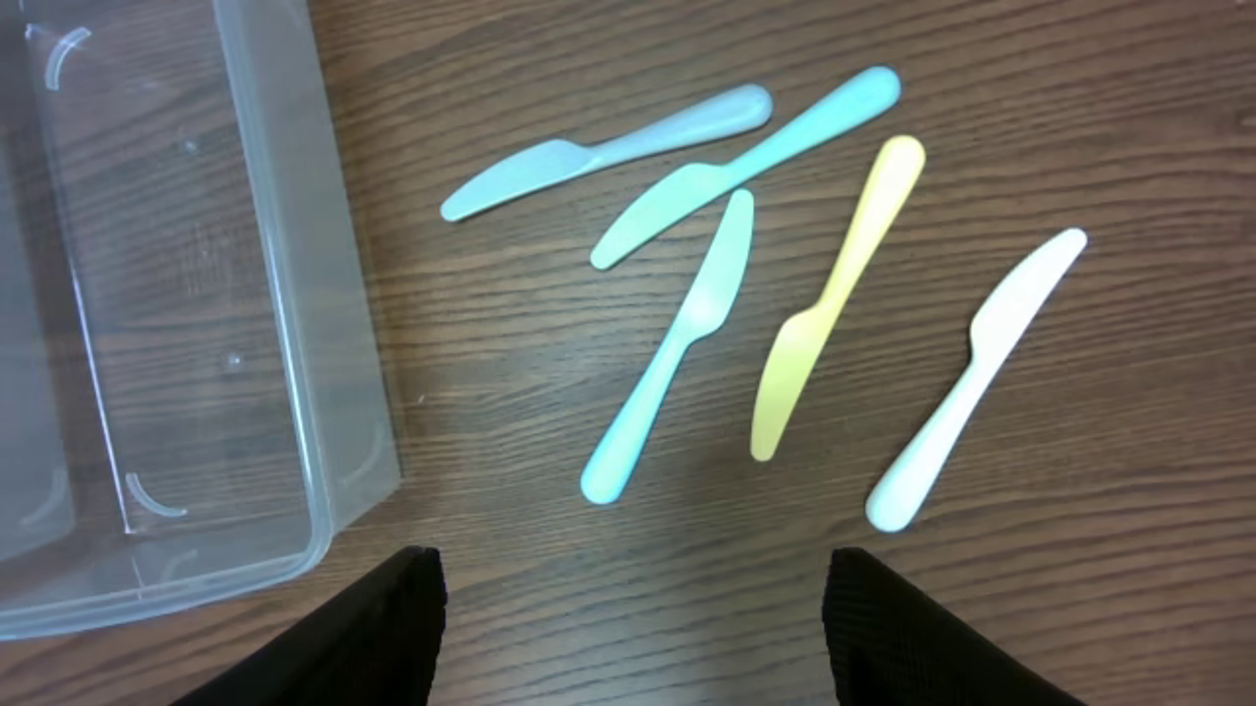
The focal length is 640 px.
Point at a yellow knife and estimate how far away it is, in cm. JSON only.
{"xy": [899, 159], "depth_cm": 30.9}
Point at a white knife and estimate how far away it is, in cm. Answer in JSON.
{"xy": [1005, 314], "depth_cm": 30.7}
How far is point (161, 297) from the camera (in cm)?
34.5
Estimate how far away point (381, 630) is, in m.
0.075
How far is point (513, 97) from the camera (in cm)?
33.0
